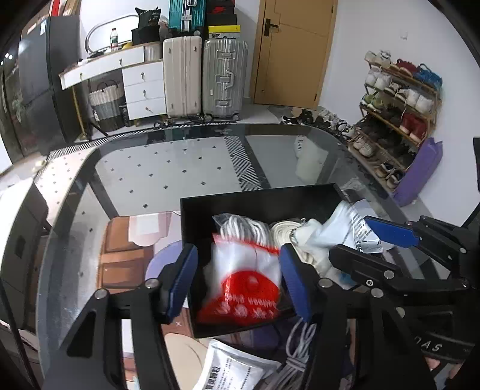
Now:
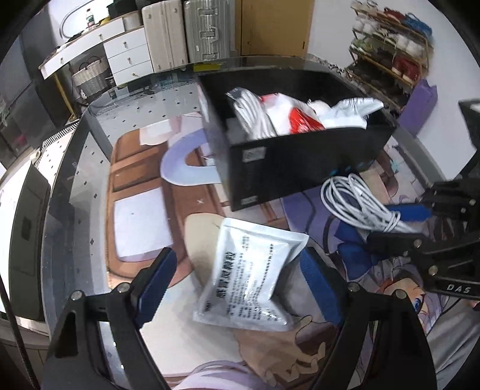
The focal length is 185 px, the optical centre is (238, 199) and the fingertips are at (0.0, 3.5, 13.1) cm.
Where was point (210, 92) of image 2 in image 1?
[190, 219]
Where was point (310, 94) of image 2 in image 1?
[305, 210]
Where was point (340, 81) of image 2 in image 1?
[338, 190]
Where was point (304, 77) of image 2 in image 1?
[300, 196]
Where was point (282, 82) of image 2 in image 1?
[275, 204]
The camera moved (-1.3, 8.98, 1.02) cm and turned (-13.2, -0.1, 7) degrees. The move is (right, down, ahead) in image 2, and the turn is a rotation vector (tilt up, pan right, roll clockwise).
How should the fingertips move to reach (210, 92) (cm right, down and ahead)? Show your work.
In image 1: (190, 219)
Lens distortion: too large to triangulate
Depth by eye ≈ 16.2 cm
Right of the camera ≈ -2.8 cm
Down from the camera ≈ -10.7 cm
Offset = (right, down, depth) - fingertips = (-2.8, -10.7, 16.2) - (0.0, 3.5, 13.1) = (-2.8, -14.2, 3.1) cm
Would the fingertips close on that exact spot? no
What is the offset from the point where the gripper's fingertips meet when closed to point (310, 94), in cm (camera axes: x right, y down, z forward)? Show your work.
In image 1: (305, 210)
Lens distortion: too large to triangulate
Depth by eye ≈ 20.1 cm
Right of the camera ≈ 9.4 cm
Down from the camera ≈ -13.7 cm
Offset = (right, down, depth) - fingertips = (9.4, -13.7, 20.1) - (0.0, 3.5, 13.1) = (9.4, -17.2, 7.0) cm
Would the fingertips close on that exact spot? no
